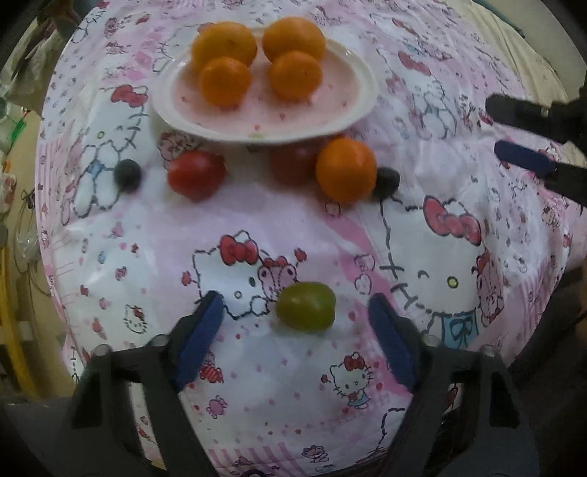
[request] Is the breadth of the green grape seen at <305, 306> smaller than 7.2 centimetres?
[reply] Yes
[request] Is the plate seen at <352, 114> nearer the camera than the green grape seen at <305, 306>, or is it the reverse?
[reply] The green grape, it seems.
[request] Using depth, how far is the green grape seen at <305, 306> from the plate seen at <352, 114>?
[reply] My estimate is 5.4 inches.
